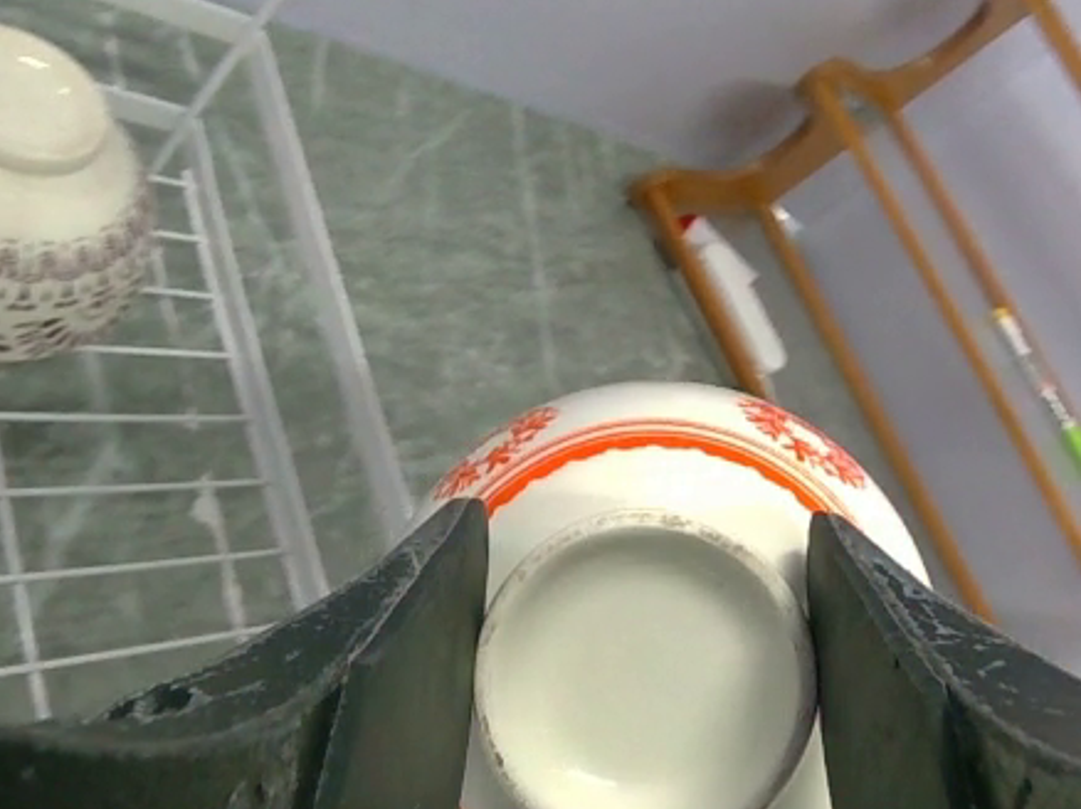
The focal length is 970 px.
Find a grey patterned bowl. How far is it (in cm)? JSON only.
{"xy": [6, 186], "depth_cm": 27.0}
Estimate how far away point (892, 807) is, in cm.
9.8
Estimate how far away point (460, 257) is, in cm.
55.0
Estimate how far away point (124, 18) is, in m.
0.453
